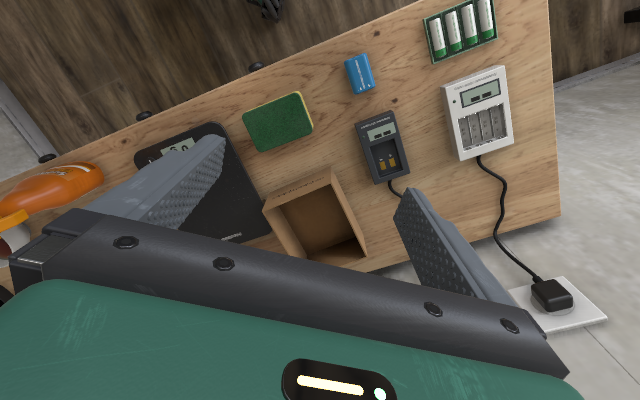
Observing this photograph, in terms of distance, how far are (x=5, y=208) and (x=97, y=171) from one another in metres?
0.14

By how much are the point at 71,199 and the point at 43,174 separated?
0.05m

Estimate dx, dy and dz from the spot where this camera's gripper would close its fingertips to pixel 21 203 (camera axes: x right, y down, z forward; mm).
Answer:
(-404, 17, 229)

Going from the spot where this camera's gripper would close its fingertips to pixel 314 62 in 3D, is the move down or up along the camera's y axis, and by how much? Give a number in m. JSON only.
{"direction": "up", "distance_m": 0.193}

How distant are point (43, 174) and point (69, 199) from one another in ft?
0.17

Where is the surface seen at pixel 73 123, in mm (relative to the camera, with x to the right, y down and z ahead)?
(-1057, -328, 1301)

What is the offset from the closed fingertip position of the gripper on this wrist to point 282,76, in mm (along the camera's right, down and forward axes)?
(-54, -176, 277)

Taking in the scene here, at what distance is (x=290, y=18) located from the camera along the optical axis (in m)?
1.12

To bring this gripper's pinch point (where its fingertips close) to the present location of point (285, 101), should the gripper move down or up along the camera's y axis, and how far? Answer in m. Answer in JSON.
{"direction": "up", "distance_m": 0.133}

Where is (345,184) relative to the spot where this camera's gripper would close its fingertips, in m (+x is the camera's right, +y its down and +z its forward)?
(0.048, -0.016, 0.349)

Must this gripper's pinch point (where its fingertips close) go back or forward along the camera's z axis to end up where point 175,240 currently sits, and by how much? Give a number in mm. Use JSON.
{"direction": "back", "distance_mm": 116}

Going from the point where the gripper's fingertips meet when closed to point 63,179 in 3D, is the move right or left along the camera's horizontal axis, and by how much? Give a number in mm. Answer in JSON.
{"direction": "left", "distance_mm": 384}

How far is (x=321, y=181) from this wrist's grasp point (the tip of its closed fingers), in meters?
0.29

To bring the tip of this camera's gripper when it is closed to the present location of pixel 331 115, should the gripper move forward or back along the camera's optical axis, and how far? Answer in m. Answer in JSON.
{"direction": "forward", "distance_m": 0.299}

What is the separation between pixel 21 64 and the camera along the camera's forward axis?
3.958 feet

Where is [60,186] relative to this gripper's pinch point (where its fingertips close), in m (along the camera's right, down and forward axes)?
(-0.382, -0.008, 0.266)

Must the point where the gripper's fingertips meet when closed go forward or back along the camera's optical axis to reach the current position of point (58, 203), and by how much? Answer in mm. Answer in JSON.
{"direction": "forward", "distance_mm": 267}

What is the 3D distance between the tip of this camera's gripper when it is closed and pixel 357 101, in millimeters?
329

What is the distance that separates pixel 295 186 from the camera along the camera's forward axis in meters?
0.51

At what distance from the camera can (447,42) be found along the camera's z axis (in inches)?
17.19
